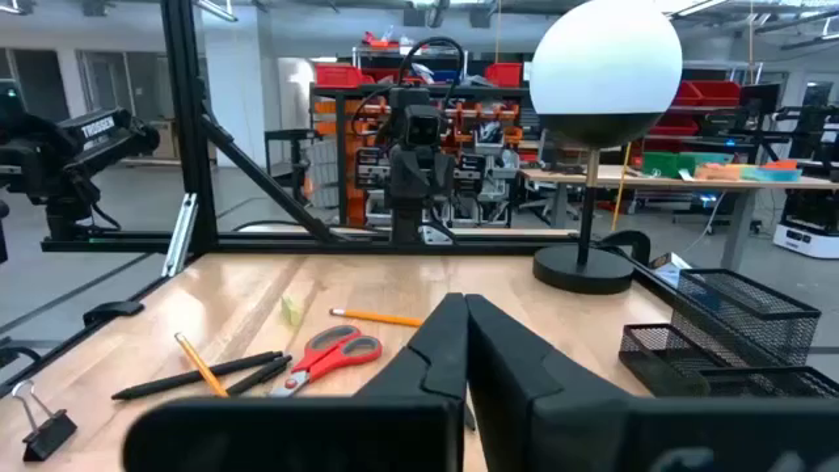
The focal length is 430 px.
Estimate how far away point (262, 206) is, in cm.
372.2
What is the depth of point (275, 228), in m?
0.86
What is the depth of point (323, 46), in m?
4.46
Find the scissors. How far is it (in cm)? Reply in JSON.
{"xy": [338, 348], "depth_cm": 44.6}
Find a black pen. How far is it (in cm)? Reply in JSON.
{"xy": [147, 388], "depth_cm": 37.6}
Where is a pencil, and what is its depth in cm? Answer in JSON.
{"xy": [193, 355], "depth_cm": 41.1}
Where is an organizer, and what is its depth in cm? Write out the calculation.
Location: (750, 323)
Endpoints: (724, 358), (758, 284)
Size in the image = √((758 − 724)² + (358 − 284)²) = 81 px
Actual size ≈ 7.7 cm
Depth = focal length × actual size ÷ size in the image = 430 × 7.7 ÷ 81 = 40.9 cm
